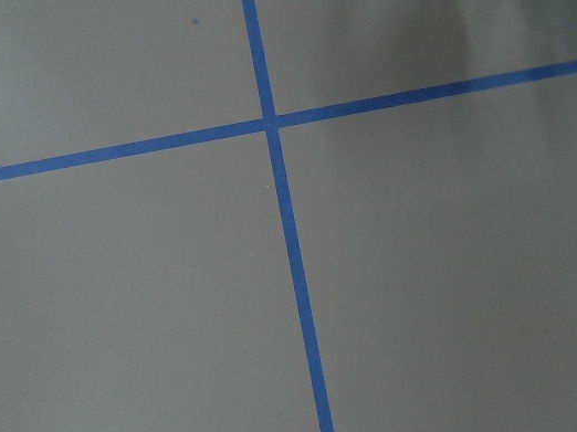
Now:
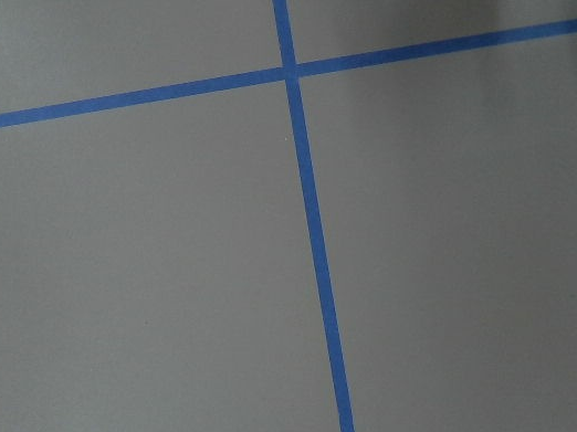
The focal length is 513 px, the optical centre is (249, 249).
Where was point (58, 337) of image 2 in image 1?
[53, 380]
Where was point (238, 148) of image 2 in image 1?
[222, 196]
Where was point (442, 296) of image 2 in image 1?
[421, 333]
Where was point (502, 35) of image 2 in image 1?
[470, 84]
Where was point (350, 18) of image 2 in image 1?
[326, 71]
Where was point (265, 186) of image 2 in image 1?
[249, 231]
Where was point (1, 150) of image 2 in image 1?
out of view
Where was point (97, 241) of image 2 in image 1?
[90, 287]
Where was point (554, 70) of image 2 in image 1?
[520, 115]
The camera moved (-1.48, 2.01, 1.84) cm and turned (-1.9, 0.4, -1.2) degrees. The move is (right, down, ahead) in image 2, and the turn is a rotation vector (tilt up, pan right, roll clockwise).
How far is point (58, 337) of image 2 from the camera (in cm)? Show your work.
Match in image 1: (53, 380)
Lens distortion: small
Without the rotation = (53, 380) rotated by (1.9, -0.4, 1.2) degrees = (48, 358)
Parallax in y = 358 − 337 = 21 px
Pixels from centre = 358 − 249 = 109 px
Depth = (focal length × move down − pixels from centre × move ahead) / parallax = (513 × 2.01 − 109 × 1.84) / 21 = (1031.13 − 200.56) / 21 = 830.57 / 21 = 39.6 cm
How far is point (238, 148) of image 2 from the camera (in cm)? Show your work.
Match in image 1: (222, 196)
Lens distortion: small
Without the rotation = (222, 196) rotated by (1.9, -0.4, 1.2) degrees = (220, 178)
Parallax in y = 178 − 148 = 30 px
Pixels from centre = 178 − 249 = -71 px
Depth = (focal length × move down − pixels from centre × move ahead) / parallax = (513 × 2.01 − (-71) × 1.84) / 30 = (1031.13 − (-130.64)) / 30 = 1161.77 / 30 = 38.7 cm
